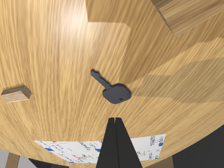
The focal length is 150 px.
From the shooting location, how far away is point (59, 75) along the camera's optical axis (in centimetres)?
14.5

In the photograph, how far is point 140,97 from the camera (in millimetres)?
172

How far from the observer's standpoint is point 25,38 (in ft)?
0.363

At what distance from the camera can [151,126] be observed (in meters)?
0.232

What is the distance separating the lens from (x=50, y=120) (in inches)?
8.54

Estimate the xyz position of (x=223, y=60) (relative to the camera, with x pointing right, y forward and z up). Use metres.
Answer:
(0.122, 0.129, 0.025)

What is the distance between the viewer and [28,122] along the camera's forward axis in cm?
22.7

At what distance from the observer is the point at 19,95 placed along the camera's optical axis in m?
0.156

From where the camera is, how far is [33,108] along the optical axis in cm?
19.2

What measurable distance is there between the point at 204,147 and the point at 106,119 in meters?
0.545

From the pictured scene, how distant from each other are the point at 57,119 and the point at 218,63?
9.11 inches

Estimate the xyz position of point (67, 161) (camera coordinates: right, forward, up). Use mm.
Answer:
(-150, 443, -267)

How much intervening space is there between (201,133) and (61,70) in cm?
30.7

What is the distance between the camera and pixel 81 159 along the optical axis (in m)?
0.400

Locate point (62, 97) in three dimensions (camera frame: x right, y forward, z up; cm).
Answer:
(-5.9, 17.3, -1.7)
